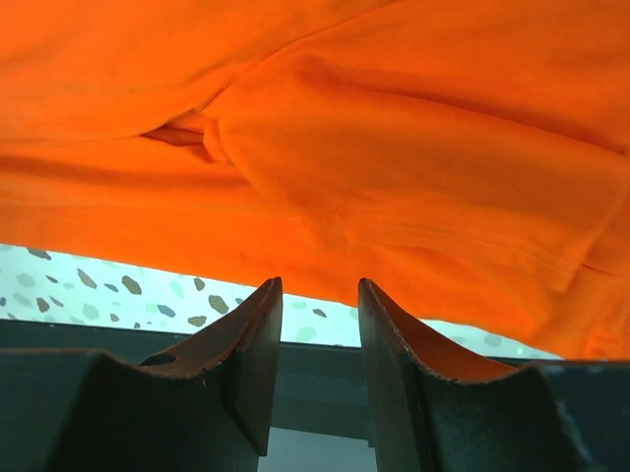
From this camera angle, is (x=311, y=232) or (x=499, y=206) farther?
(x=311, y=232)

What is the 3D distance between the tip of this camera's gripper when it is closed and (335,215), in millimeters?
62

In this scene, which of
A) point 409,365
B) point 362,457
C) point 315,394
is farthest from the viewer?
point 362,457

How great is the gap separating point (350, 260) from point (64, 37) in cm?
18.0

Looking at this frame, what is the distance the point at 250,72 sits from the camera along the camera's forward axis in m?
0.164

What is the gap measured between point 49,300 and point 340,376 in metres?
0.255

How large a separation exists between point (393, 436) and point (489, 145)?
5.13 inches

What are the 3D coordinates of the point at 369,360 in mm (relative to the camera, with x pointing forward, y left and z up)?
(110, -13, -34)

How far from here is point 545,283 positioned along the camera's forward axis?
0.186 meters

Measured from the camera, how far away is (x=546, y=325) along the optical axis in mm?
209

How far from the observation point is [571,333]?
7.78 inches

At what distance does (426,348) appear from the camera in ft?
0.266

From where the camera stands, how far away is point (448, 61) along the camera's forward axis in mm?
148

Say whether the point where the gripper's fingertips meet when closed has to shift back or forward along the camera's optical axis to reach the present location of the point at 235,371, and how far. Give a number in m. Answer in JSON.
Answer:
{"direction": "back", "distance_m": 0.079}

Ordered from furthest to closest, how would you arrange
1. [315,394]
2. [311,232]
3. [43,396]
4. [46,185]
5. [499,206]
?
[315,394] → [46,185] → [311,232] → [499,206] → [43,396]

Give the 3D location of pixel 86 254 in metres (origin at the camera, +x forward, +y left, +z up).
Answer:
(0.268, 0.165, -0.008)

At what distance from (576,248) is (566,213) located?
17mm

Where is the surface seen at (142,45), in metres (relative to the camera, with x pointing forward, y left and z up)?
(0.173, 0.082, 0.089)

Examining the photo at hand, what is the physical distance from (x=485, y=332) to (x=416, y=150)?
0.445 ft

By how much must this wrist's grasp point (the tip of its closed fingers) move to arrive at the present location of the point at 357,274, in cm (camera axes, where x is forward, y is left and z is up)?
(8.3, -2.2, -0.2)

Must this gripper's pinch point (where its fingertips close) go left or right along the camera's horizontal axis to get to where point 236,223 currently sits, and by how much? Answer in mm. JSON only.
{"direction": "left", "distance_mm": 50}

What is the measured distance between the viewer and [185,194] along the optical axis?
0.221 m

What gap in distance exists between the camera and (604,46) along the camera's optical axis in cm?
13.5

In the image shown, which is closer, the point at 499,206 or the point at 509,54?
the point at 509,54

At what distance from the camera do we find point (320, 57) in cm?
15.5

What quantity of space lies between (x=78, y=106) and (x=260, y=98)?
104 millimetres

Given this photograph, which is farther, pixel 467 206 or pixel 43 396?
pixel 467 206
